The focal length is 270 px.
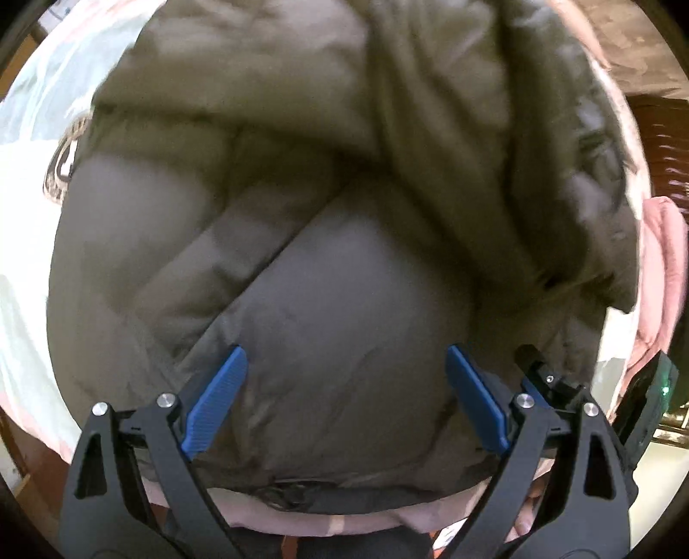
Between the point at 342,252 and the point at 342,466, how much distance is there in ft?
0.407

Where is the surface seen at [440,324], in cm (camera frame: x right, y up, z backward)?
(5.6, -2.9, -14.6)

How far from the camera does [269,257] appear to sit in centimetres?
12.0

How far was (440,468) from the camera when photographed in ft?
0.489

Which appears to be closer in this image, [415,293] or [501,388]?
[501,388]

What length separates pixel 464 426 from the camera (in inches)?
5.87

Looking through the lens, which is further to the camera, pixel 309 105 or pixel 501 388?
pixel 309 105

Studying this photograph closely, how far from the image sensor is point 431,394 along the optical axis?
5.61 inches

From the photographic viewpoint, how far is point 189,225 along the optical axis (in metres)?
0.105

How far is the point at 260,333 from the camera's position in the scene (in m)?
0.112

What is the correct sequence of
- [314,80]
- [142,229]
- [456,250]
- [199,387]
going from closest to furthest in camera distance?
1. [199,387]
2. [142,229]
3. [314,80]
4. [456,250]

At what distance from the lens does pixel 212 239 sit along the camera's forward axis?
11.0 cm

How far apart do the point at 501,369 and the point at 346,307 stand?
12.5 centimetres

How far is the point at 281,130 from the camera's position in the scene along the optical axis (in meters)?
0.125

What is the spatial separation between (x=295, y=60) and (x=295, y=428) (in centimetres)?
20.4

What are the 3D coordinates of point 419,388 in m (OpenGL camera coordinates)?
(0.043, -0.066, -0.140)

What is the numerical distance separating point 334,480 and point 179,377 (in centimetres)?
10.8
